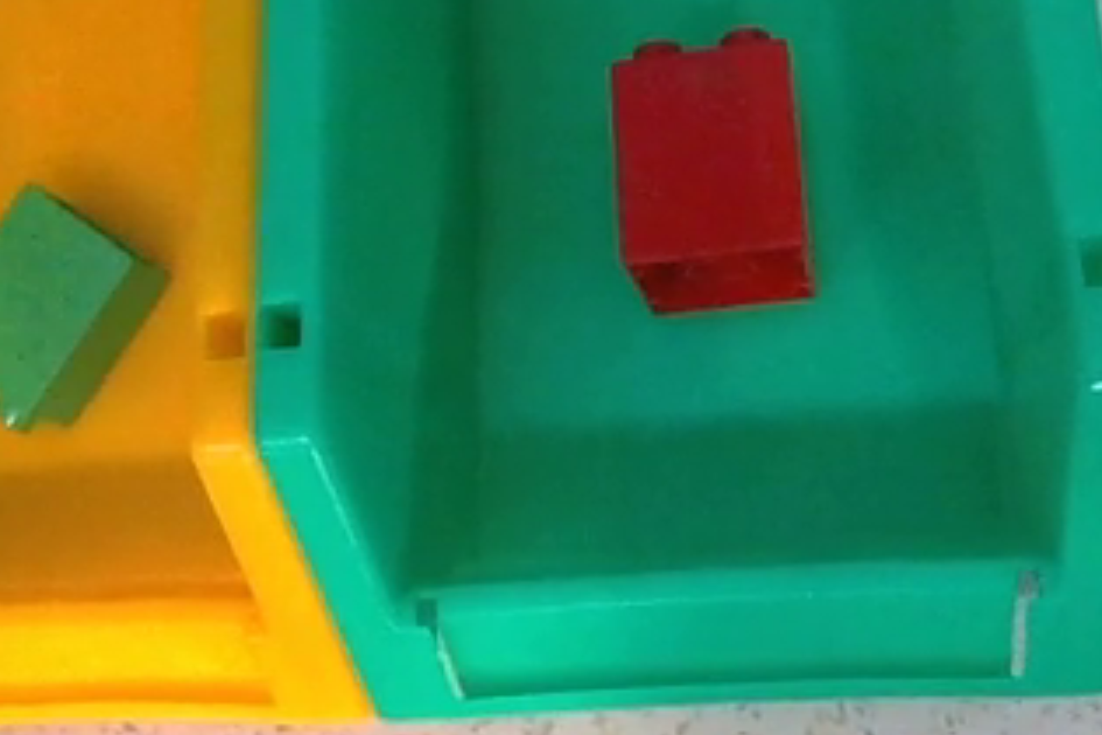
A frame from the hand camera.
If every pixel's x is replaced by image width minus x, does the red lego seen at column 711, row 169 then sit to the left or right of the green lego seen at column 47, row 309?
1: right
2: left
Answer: 2: left
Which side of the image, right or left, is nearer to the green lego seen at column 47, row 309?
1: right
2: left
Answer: 2: left
